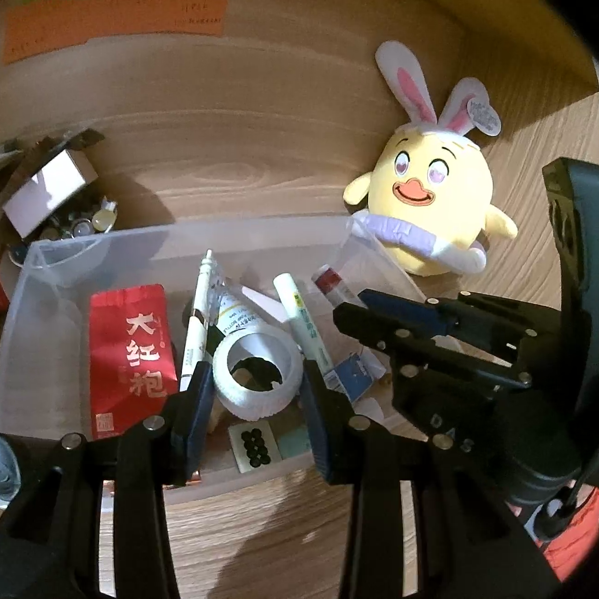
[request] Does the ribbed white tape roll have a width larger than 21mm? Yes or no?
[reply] Yes
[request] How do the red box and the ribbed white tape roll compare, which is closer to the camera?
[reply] The ribbed white tape roll
